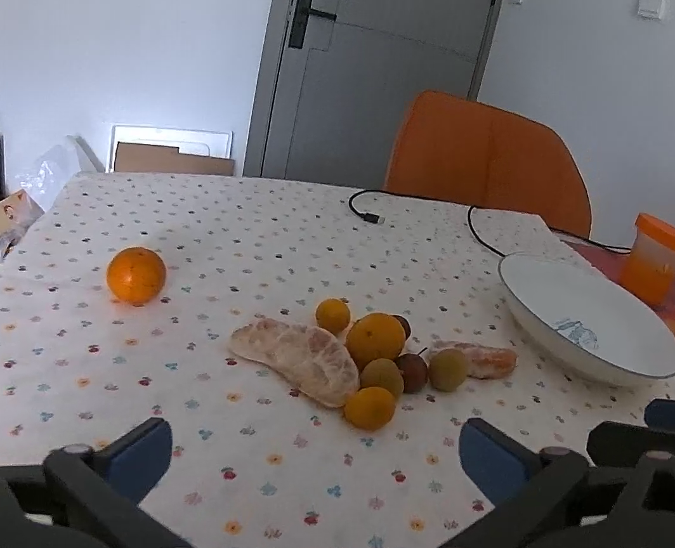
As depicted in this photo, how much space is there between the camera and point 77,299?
30.7 centimetres

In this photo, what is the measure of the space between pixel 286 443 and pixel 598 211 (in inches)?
50.63

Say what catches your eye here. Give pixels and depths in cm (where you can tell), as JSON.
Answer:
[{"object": "lone orange", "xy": [137, 276], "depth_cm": 30.4}, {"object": "orange segment", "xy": [488, 359], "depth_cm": 32.0}, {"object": "empty white bowl", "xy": [585, 325], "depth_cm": 43.4}, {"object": "black cable", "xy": [372, 217]}, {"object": "orange chair", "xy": [488, 166], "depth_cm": 91.3}, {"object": "orange-lidded jar", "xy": [660, 256], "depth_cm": 54.4}]

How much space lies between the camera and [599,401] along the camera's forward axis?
1.087 ft

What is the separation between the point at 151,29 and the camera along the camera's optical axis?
4.746 feet

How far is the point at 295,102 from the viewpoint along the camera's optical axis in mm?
1697

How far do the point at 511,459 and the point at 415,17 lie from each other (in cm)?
187.2

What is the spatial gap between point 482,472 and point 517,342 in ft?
0.940

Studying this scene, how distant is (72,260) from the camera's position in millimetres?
349

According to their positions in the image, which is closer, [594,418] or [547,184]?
[594,418]

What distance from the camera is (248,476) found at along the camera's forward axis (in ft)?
0.700

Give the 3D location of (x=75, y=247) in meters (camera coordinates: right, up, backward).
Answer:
(-0.228, 0.027, -0.367)

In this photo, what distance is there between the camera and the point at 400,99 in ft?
5.843

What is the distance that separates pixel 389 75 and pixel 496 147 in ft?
3.182

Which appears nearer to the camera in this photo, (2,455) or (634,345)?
(2,455)

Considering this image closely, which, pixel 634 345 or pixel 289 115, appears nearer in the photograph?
pixel 634 345

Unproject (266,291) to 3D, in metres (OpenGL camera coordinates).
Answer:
(-0.056, -0.014, -0.372)

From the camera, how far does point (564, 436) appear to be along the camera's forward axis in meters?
0.285
